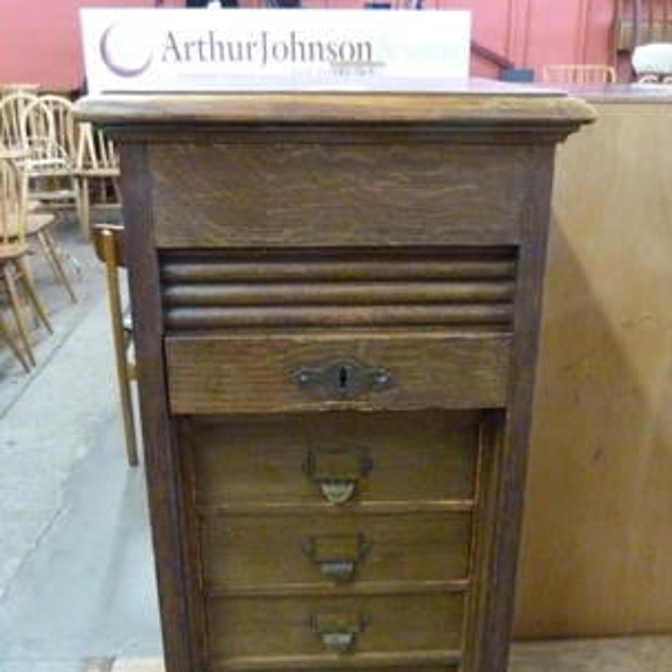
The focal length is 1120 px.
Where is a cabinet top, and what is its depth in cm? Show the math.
Location: (338, 105)
Endpoints: (76, 105), (591, 109)
Apparent size = √((591 - 76)² + (109 - 105)²) = 515 px
Actual size ≈ 42.0 cm
Depth = focal length · actual size / apparent size = 1120 · 42.0 / 515 = 91.3 cm
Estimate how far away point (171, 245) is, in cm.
94.1
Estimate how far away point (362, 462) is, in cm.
103.8
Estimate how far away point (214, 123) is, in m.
0.908
